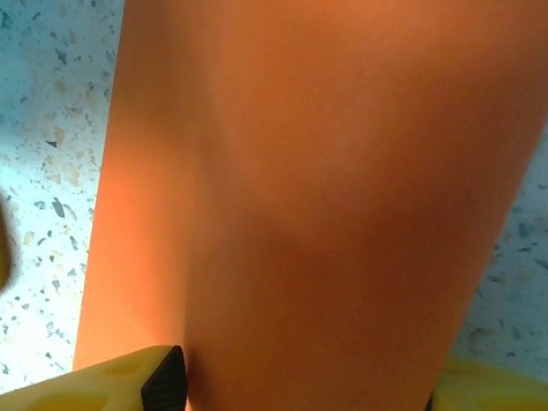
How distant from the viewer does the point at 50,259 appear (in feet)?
0.388

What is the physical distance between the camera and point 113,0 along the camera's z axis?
9.3 cm

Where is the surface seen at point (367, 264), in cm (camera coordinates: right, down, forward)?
(1.5, 1.0, 7.3)

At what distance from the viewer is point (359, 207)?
0.072 m

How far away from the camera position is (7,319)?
0.130m

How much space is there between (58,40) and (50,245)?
0.167ft

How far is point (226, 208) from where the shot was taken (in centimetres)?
8.7

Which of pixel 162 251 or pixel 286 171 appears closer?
pixel 286 171

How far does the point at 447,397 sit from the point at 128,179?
75 mm

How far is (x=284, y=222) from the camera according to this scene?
3.13 inches

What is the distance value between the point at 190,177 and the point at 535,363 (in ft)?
0.245

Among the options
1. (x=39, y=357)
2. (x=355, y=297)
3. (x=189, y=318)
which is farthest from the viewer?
(x=39, y=357)

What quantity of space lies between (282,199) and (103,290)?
0.059 m

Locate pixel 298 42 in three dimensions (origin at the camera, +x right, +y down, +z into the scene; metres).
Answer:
(0.004, -0.027, 0.073)

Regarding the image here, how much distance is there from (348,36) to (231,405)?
7.3cm

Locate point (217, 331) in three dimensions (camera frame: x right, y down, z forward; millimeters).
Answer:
(-11, 25, 91)

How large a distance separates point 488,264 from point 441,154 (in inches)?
1.12

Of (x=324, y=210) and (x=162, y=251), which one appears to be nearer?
(x=324, y=210)

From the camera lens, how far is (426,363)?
0.241ft

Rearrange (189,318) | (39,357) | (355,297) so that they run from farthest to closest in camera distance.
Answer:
(39,357)
(189,318)
(355,297)

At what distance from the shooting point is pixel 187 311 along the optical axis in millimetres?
97

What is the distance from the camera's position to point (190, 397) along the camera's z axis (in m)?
0.100
